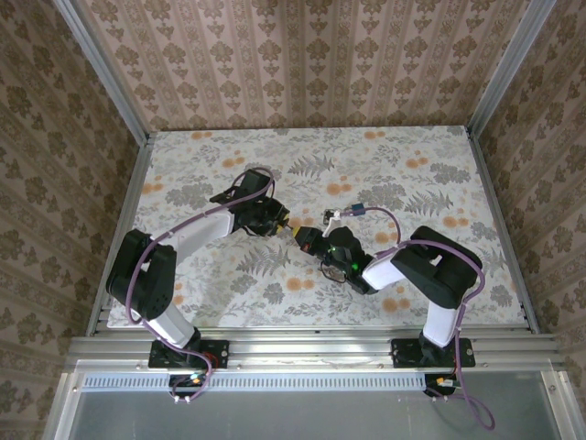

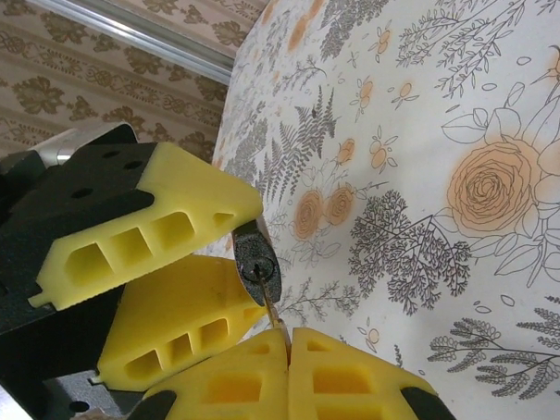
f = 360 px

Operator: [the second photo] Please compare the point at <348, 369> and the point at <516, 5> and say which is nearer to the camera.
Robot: The point at <348, 369>
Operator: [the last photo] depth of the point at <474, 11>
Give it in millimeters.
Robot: About 179 millimetres
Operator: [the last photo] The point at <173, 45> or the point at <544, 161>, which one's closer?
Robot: The point at <544, 161>
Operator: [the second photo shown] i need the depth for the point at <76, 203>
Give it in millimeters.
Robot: About 90 millimetres
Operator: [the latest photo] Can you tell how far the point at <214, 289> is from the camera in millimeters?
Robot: About 128 millimetres
